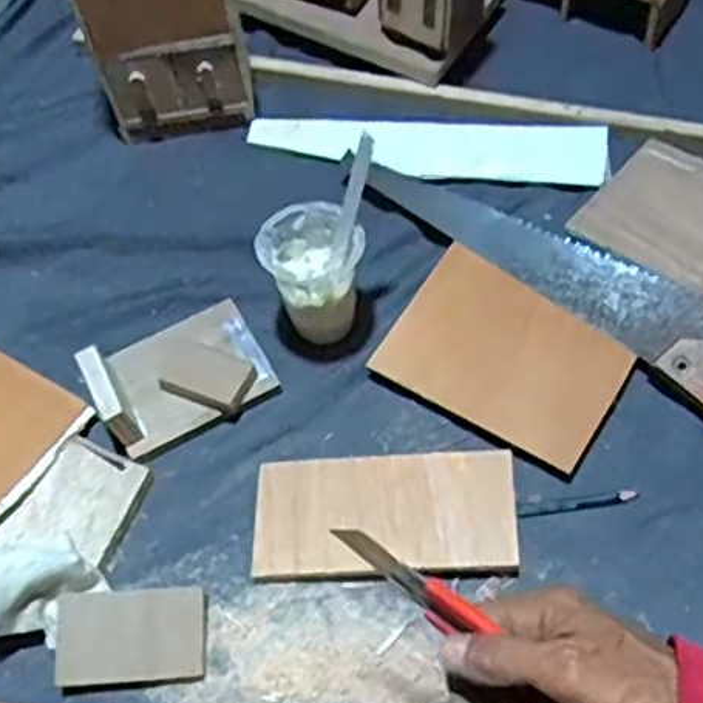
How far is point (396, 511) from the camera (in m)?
0.560
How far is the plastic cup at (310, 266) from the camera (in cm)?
62.7
